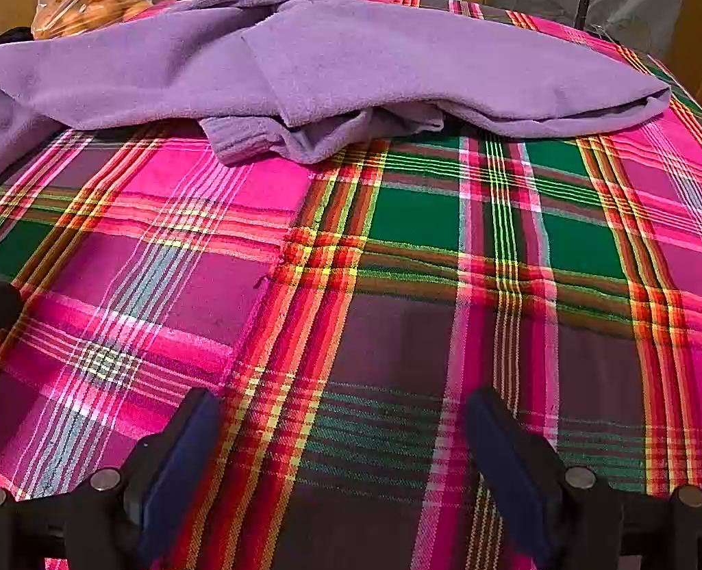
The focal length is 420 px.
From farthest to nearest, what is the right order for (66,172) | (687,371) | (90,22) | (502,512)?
(90,22), (66,172), (687,371), (502,512)

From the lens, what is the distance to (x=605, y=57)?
251 millimetres

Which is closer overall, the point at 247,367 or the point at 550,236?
the point at 247,367

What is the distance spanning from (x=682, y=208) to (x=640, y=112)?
9.6cm

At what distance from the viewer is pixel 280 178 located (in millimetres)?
191

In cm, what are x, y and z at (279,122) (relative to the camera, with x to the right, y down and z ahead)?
(-3.3, -7.4, 18.1)

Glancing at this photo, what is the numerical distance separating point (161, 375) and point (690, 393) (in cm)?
19.4

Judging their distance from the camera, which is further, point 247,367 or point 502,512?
point 247,367

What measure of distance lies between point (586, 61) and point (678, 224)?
0.459 ft

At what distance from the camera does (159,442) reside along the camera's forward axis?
0.082 m

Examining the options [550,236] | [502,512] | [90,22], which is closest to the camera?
[502,512]

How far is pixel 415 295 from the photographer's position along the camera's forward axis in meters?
0.149

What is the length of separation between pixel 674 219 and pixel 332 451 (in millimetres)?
214

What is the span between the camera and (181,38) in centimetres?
22.6

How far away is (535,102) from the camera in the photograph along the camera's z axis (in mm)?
216

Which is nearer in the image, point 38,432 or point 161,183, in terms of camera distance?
point 38,432

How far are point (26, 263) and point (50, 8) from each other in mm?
833

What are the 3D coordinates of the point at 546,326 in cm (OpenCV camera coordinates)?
(7.0, 1.5, 14.0)

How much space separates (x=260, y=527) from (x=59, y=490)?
0.069m

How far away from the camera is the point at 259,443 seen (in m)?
0.115

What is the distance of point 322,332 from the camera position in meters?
0.139

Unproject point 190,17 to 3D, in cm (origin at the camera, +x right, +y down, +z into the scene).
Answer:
(-10.6, -17.9, 22.5)

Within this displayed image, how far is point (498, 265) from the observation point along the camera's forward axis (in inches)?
6.22
